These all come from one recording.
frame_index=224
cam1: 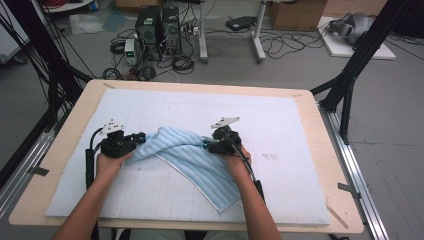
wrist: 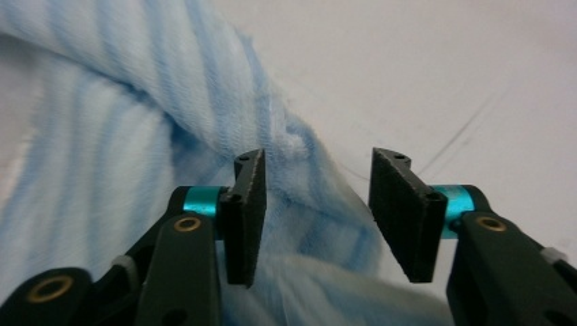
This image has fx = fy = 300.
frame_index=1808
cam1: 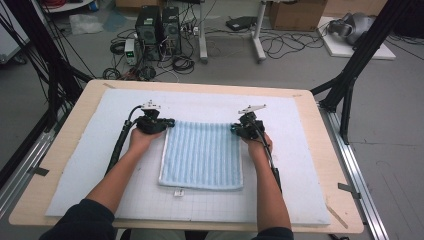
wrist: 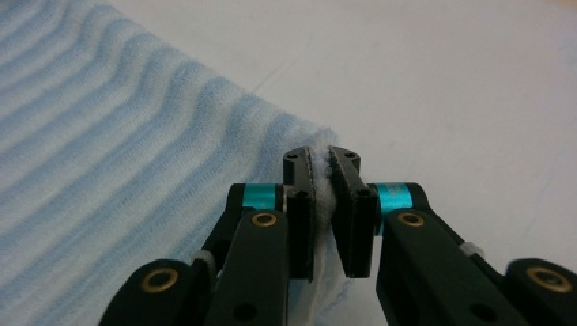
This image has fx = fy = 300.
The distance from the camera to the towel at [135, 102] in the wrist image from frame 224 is 140 mm.
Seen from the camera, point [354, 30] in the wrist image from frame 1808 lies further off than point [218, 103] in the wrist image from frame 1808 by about 44 mm.
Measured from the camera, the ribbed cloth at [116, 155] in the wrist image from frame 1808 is 138 mm away.
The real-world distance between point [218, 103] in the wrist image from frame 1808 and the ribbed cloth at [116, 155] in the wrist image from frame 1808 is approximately 55 mm.
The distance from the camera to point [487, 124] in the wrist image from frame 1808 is 140 mm.
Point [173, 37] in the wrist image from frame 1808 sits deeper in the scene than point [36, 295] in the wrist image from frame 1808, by 67 mm.
